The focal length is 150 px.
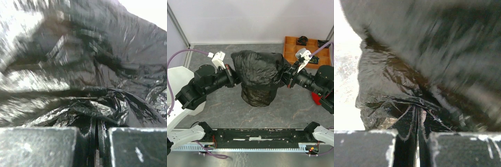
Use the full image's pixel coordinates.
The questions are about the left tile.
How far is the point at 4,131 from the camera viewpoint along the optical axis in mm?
36

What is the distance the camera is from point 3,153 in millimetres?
33

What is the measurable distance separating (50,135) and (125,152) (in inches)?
0.65

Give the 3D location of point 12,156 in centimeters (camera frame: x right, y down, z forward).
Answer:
(-1.4, 1.5, 3.2)

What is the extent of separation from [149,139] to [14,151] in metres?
0.03

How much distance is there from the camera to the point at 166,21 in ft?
2.28

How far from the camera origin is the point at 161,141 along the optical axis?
0.03 meters

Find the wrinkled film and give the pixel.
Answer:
[91, 83]

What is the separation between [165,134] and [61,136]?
0.075 ft

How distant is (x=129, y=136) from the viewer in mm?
32

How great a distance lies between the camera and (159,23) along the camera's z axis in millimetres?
738

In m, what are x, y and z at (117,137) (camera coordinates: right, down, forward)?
(0.008, 0.012, 0.032)

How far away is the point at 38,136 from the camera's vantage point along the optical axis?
0.112 feet

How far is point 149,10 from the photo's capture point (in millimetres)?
752
